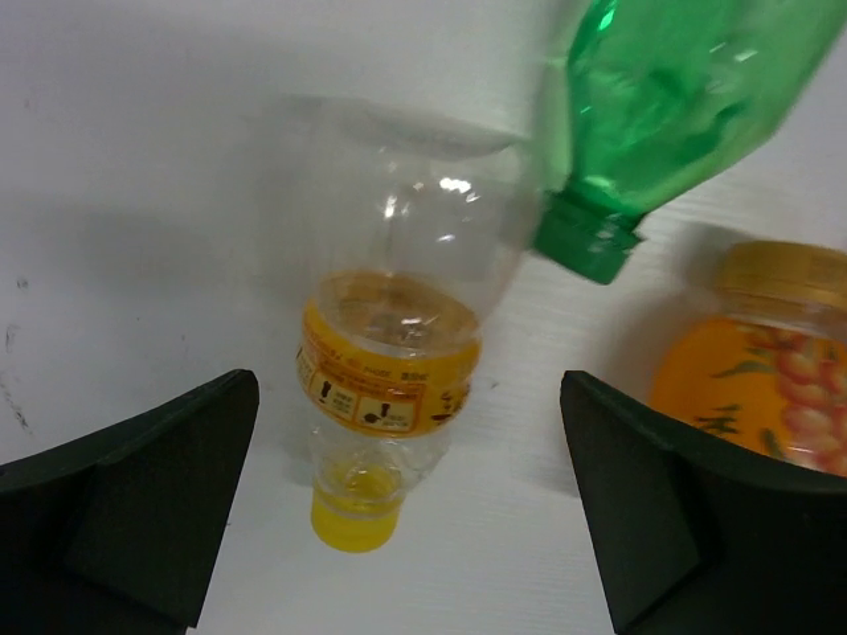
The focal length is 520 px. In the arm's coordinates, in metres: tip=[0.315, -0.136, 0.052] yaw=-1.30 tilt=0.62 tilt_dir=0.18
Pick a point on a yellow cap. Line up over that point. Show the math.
Yellow cap: at (355, 525)
Going straight down, the gripper lands at: (406, 381)
Offset right in the picture ≈ -0.019 m
Offset up in the picture ≈ -0.059 m
Picture right, in the arm's axes = (cos(yaw), sin(yaw)) = (cos(-1.30), sin(-1.30)) = (0.267, -0.964)
Picture up, in the arm's axes = (-sin(yaw), cos(yaw)) = (0.964, 0.267)
Move = offset right × picture right + offset up × picture up = -0.019 × (0.267, -0.964) + (-0.059) × (0.964, 0.267) = (-0.062, 0.003) m
New position = tip + move = (0.315, -0.136) + (-0.062, 0.003) = (0.253, -0.133) m
Distance to move = √((-0.062)² + 0.003²) = 0.062 m
Lined up to begin with (within 0.02 m)? 0.062 ≥ 0.02, so no
